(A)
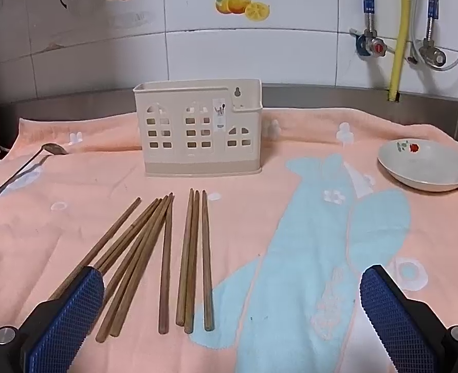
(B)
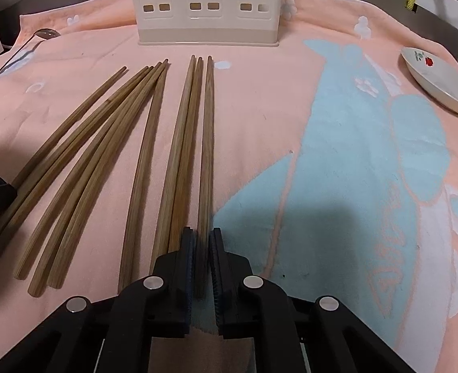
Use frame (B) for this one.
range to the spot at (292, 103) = 20.7 centimetres
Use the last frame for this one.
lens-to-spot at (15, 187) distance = 13.4 centimetres
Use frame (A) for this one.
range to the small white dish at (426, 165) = 49.6 centimetres
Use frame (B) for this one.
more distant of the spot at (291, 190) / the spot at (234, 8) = the spot at (234, 8)
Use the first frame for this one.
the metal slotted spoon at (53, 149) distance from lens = 56.2 centimetres
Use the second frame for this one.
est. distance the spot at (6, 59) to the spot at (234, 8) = 41.9 centimetres
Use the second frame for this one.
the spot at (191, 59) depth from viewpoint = 25.2 centimetres
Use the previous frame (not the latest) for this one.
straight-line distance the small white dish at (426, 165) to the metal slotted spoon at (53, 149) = 71.7 centimetres
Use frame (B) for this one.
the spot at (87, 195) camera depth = 13.7 centimetres
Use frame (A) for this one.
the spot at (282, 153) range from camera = 57.2 centimetres
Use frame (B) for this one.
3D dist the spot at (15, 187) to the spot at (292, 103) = 24.1 centimetres
